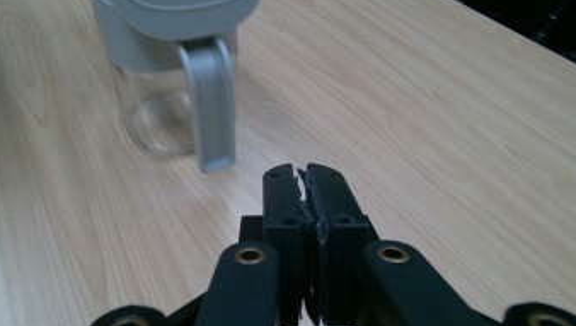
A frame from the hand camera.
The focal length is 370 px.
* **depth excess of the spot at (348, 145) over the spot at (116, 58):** 8.8 cm.
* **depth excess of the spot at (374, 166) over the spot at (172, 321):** 20.6 cm.
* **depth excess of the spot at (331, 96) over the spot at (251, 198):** 8.3 cm.
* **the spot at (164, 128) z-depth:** 25.5 cm.
